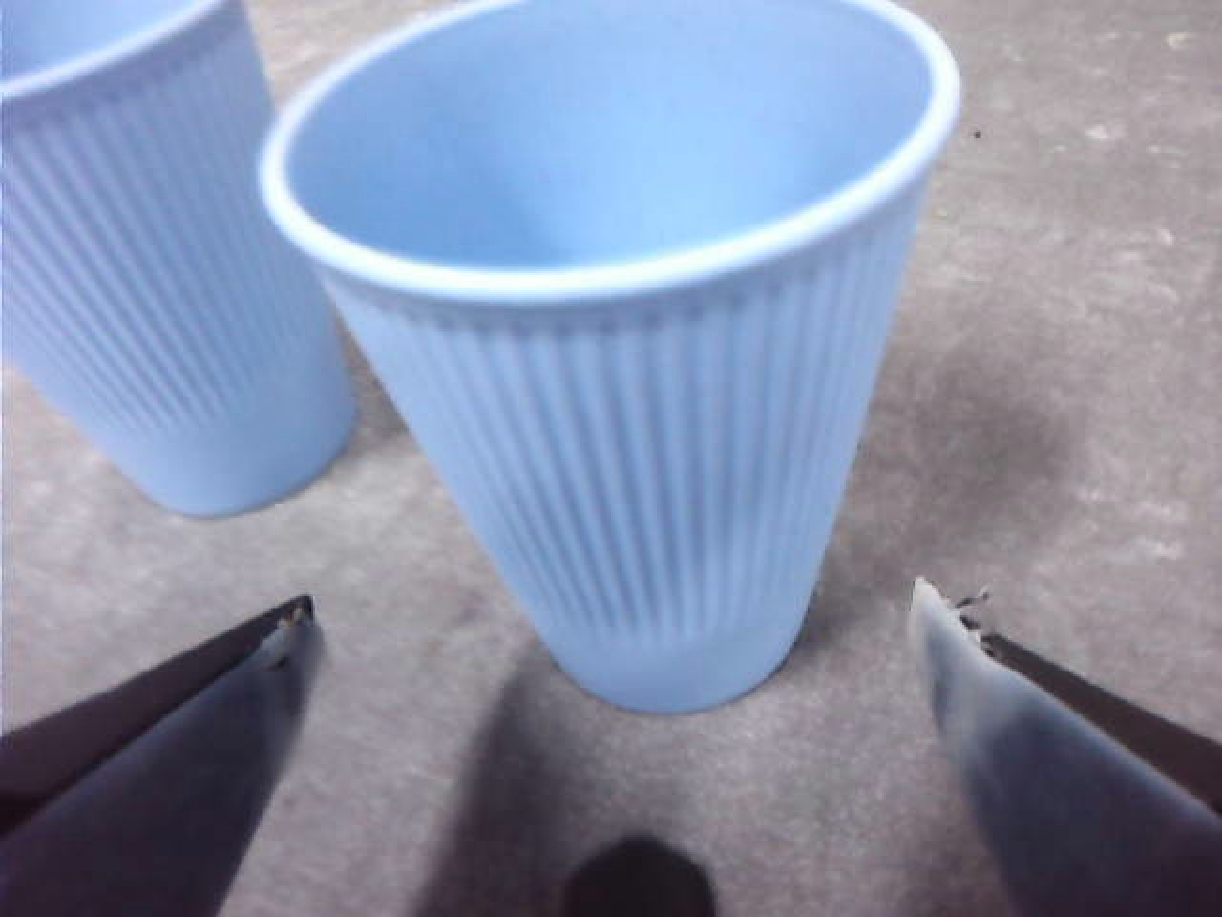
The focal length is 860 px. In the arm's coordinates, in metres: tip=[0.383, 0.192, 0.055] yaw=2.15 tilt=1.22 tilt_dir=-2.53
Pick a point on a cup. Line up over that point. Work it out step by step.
Cup: at (604, 230)
Where the gripper would land: (625, 621)
Error right in the picture ≈ -0.002 m
Error up in the picture ≈ 0.059 m
Picture right, in the arm's axes = (cos(yaw), sin(yaw)) = (cos(2.15), sin(2.15)) = (-0.547, 0.837)
Picture up, in the arm's axes = (-sin(yaw), cos(yaw)) = (-0.837, -0.547)
Move = error right × picture right + error up × picture up = -0.002 × (-0.547, 0.837) + 0.059 × (-0.837, -0.547) = (-0.048, -0.034) m
New position = tip + move = (0.383, 0.192) + (-0.048, -0.034) = (0.335, 0.158) m
Length of the move = √((-0.048)² + (-0.034)²) = 0.059 m
Lined up to begin with (within 0.02 m)? 0.059 ≥ 0.02, so no
